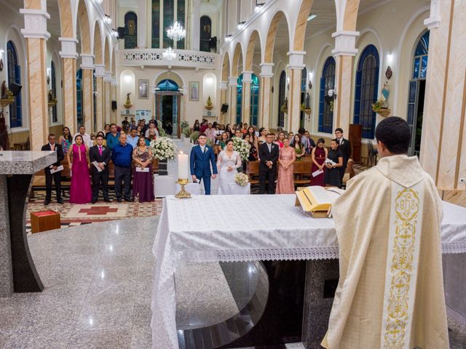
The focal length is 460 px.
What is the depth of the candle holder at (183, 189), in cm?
409.4
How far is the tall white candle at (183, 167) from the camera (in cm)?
410.9
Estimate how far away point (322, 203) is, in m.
3.559
